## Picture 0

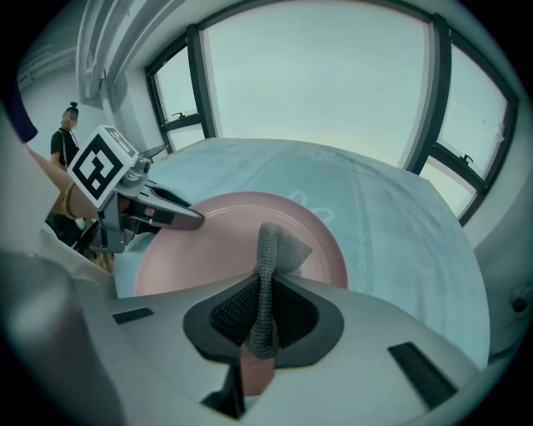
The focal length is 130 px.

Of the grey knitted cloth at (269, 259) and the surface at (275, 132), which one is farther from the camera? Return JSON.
{"result": "surface at (275, 132)"}
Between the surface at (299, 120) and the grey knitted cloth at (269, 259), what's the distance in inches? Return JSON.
{"result_in": 38.9}
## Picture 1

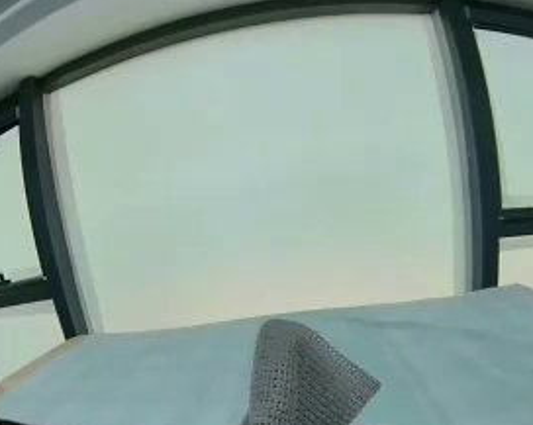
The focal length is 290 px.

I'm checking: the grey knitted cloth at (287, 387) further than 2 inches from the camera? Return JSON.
{"result": true}
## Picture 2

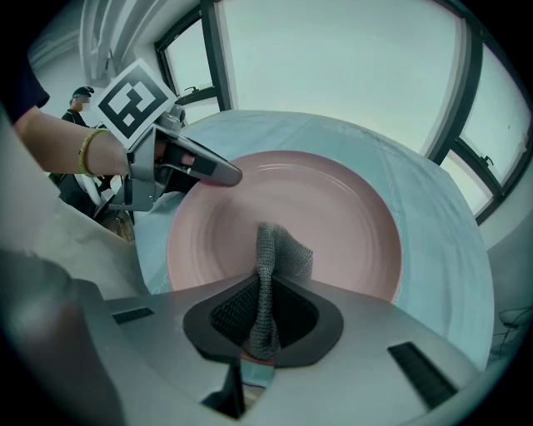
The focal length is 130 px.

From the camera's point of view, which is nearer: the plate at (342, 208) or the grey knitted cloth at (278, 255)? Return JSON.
{"result": "grey knitted cloth"}
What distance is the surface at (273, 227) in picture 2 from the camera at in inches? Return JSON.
{"result_in": 4.6}
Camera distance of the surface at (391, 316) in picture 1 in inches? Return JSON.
{"result_in": 24.2}
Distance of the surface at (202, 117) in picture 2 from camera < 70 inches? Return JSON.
{"result": true}
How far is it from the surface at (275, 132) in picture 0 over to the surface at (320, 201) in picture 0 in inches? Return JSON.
{"result_in": 35.1}
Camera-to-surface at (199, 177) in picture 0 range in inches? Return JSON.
{"result_in": 13.4}
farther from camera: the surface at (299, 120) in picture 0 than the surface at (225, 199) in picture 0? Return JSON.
{"result": true}
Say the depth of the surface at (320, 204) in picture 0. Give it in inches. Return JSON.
{"result_in": 9.4}
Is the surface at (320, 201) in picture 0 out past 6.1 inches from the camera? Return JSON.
{"result": true}
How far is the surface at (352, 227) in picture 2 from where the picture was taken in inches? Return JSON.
{"result_in": 5.5}
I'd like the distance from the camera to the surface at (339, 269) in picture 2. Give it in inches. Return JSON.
{"result_in": 4.6}
